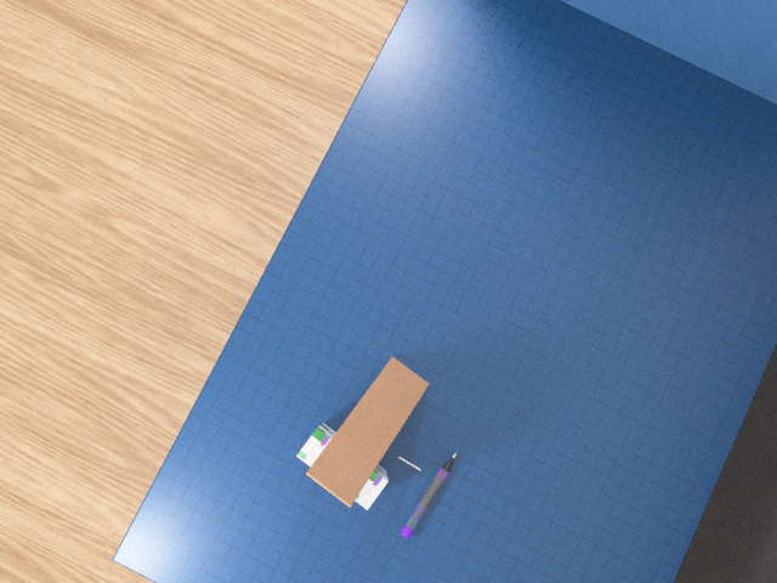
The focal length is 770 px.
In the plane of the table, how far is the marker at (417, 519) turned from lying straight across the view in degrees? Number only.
57

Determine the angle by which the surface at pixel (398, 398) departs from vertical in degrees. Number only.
46

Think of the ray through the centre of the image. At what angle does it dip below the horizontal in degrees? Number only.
83

